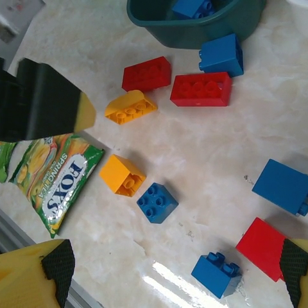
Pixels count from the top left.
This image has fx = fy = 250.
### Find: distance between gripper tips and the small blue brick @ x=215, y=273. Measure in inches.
5.2 inches

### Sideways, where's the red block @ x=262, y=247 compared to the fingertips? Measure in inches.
2.6 inches right

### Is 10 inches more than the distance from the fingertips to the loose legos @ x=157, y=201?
Yes

